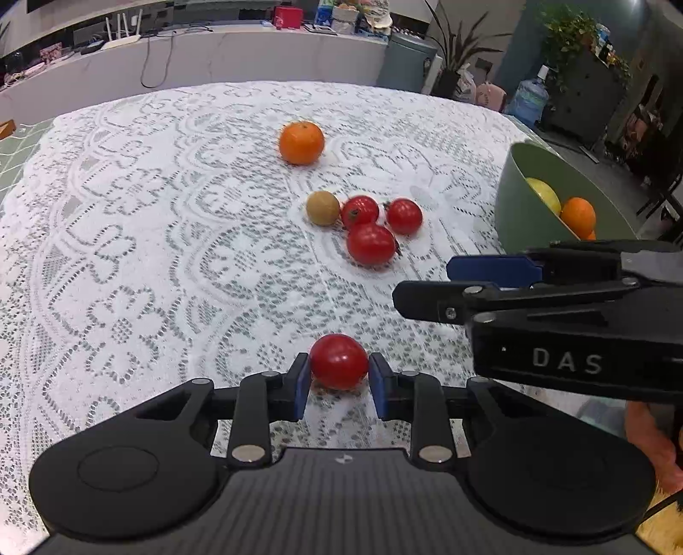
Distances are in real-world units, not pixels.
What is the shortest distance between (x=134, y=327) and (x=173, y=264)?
0.053m

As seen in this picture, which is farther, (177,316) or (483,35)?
(483,35)

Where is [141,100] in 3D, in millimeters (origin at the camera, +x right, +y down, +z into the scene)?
(-294, -268, 334)

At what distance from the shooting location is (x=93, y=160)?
0.244 meters

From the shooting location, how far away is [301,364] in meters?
0.131

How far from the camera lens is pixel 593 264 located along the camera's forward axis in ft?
0.394

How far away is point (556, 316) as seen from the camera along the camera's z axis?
0.075m

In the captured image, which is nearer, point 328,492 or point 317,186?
point 328,492

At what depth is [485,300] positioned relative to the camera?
4.04 inches

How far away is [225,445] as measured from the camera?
0.458ft

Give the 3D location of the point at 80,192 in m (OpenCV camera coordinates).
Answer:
(-0.250, -0.088, 0.215)

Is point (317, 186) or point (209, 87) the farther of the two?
point (209, 87)

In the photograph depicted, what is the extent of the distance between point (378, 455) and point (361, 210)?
19.0 cm

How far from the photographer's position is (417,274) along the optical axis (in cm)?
23.9

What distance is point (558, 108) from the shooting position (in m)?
1.963

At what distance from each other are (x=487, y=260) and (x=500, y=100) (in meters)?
2.319

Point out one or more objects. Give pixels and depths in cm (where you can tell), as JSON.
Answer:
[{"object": "small brown fruit", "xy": [322, 208], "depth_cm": 23.3}, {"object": "lace tablecloth", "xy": [171, 239]}, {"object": "red tomato", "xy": [339, 360], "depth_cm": 15.0}, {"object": "orange", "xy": [302, 142], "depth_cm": 26.6}, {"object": "green bowl", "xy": [518, 200], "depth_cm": 22.6}]

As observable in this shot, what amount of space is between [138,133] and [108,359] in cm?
27.6
